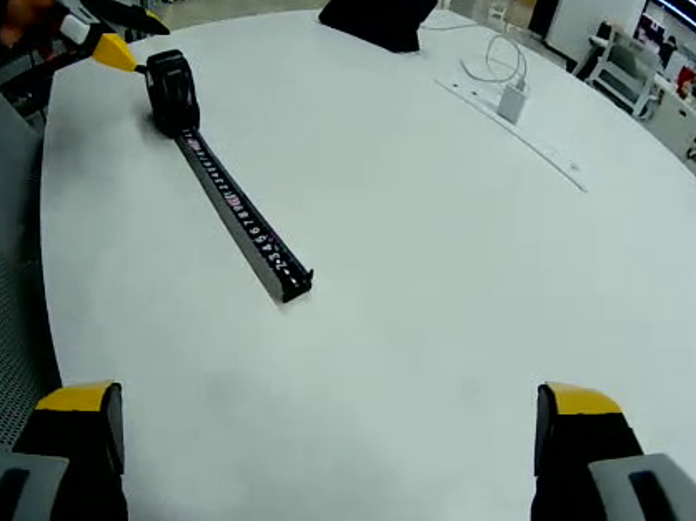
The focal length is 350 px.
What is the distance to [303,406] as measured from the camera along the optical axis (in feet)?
0.678

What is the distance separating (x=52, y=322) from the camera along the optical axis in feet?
0.646

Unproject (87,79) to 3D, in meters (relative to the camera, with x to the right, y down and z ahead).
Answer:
(-0.431, -0.294, 0.412)

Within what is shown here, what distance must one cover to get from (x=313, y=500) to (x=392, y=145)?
34.7cm

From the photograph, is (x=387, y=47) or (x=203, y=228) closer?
(x=203, y=228)

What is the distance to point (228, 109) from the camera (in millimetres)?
384

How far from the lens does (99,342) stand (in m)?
0.200

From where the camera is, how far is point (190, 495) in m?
0.159

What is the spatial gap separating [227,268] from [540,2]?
19.724 feet

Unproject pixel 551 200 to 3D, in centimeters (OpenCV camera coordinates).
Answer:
(24.9, -6.6, 37.5)

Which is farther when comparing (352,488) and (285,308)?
(285,308)

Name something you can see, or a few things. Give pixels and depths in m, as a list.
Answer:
- blade [235,213]: 0.271 m

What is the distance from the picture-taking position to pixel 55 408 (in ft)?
0.236

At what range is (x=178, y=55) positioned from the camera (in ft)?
0.970

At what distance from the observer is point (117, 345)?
0.665 ft

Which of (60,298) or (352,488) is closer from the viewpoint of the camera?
(352,488)

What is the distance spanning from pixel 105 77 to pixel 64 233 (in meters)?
0.352

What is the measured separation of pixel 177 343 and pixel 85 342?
0.073 meters
